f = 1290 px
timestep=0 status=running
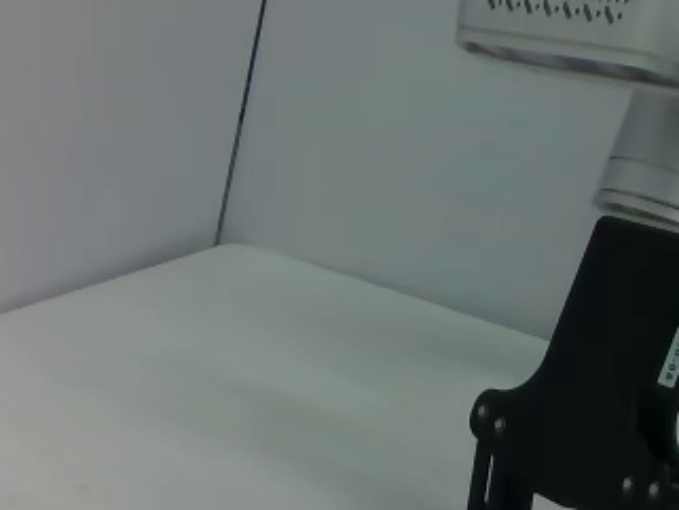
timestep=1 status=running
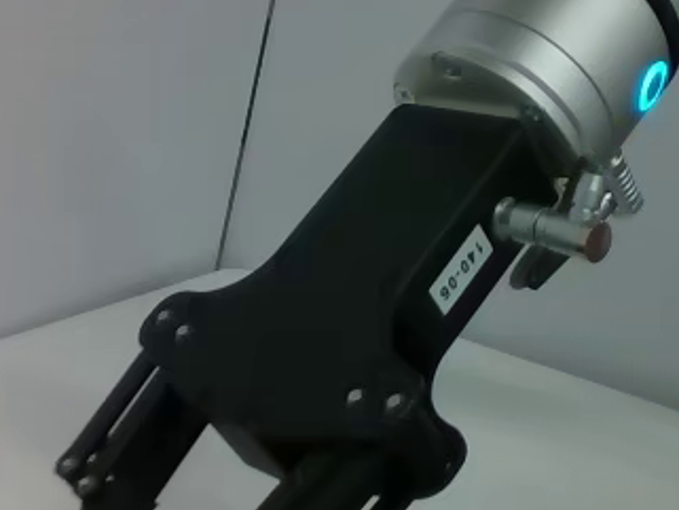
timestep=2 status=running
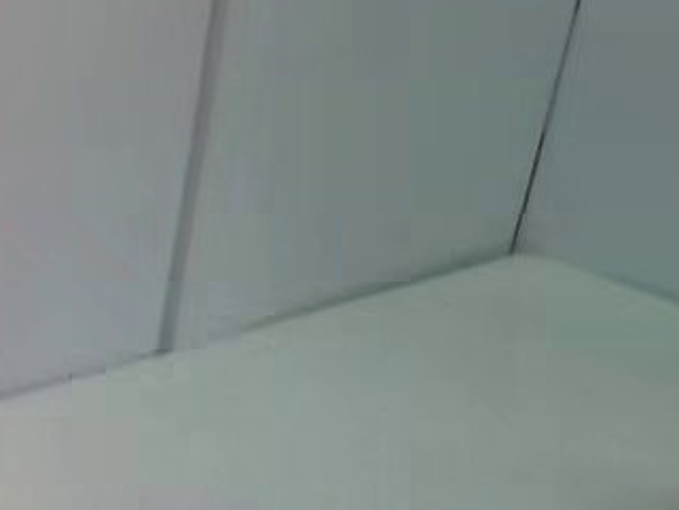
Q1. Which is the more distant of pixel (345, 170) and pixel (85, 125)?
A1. Pixel (345, 170).

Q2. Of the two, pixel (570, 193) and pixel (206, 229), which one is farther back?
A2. Pixel (570, 193) is deeper.

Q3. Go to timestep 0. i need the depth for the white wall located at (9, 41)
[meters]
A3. About 0.629 meters.

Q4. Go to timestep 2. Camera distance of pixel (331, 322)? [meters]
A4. Maybe 0.714 meters.

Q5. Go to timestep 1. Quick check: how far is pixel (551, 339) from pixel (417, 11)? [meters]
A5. I'd say 0.227 meters.

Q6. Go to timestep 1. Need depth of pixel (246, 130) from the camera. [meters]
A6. Maybe 0.873 meters.

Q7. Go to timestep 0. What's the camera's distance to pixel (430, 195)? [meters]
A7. Somewhere near 0.846 meters.

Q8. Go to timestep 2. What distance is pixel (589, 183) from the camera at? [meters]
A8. The camera is 0.901 meters from pixel (589, 183).

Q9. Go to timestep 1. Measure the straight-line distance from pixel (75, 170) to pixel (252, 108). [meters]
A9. Somewhere around 0.197 meters.

